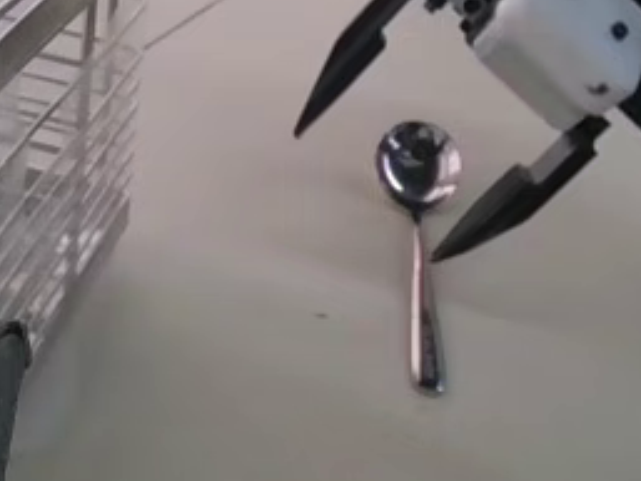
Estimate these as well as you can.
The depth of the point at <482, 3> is 365 mm.
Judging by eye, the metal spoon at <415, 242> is 425 mm from the camera.
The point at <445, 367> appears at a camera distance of 360 mm.
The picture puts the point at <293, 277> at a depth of 389 mm.
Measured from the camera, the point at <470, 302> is 397 mm away.
